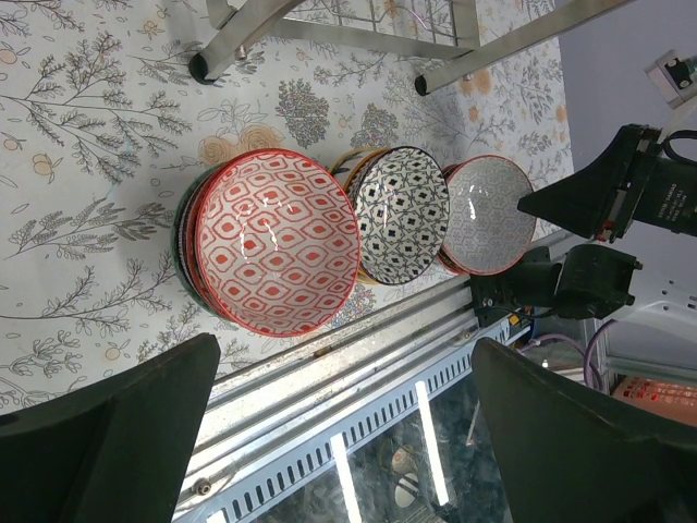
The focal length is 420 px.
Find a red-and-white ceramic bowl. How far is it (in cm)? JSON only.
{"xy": [277, 229], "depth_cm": 31.6}
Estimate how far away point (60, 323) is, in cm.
28.1
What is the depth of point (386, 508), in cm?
46.7
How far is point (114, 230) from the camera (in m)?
0.300
